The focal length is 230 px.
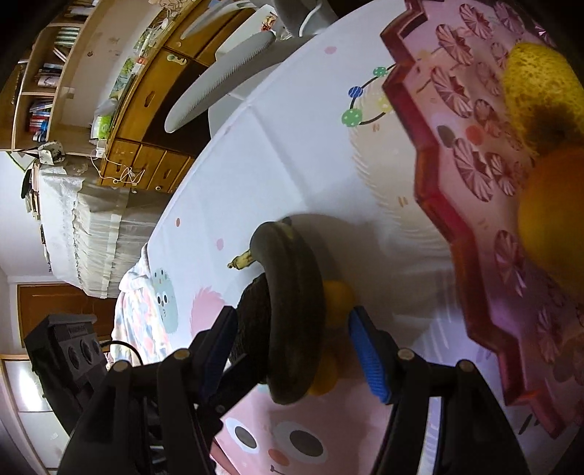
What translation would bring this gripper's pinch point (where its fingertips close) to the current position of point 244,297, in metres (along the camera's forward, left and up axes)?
(0.021, 0.035, 0.005)

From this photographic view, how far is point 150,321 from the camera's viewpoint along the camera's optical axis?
0.694 m

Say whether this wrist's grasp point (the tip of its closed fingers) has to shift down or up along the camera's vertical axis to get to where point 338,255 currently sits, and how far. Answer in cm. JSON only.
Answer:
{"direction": "up", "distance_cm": 3.4}

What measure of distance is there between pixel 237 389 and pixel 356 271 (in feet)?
0.341

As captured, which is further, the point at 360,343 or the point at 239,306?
the point at 239,306

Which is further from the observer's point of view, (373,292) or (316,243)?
(316,243)

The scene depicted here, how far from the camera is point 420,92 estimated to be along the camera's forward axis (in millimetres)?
62

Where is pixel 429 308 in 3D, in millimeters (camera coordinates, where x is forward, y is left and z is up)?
(117, -84, -35)

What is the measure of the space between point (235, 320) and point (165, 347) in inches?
28.42

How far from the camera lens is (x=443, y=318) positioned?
111 millimetres

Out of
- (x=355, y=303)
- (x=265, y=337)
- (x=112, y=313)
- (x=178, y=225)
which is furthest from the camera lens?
(x=112, y=313)

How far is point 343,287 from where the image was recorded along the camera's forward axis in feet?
0.443

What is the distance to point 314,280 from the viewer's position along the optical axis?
118mm

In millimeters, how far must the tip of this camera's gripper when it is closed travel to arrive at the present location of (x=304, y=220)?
73

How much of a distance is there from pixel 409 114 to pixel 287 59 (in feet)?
0.674

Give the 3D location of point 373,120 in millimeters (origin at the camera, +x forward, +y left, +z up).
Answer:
(135, -58, 95)

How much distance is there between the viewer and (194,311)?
26.8 cm

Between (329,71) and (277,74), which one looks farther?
(277,74)

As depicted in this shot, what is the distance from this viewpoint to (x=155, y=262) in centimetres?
35.4

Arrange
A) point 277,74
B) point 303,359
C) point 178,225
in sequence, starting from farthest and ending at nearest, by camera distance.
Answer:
point 178,225
point 277,74
point 303,359

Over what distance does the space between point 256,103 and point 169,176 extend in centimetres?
120.0

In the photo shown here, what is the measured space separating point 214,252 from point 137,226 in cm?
136.4

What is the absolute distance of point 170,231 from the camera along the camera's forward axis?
1.017 ft

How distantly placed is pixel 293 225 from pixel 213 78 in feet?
0.862

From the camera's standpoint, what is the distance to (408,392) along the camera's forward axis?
55mm

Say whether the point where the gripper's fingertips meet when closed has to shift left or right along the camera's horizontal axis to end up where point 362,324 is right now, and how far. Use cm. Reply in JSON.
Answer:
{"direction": "right", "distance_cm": 3.2}

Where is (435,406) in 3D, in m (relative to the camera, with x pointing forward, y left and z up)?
(0.106, -0.101, -0.110)
